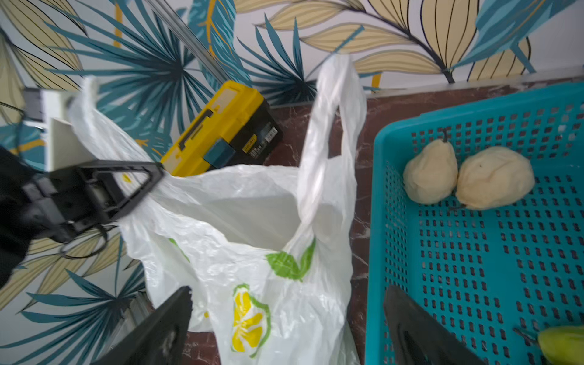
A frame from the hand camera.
> Say whether the arm needs to shift left or right to align with the basket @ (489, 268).
right
> Give the depth of the basket relative to the camera.
approximately 10.3 inches
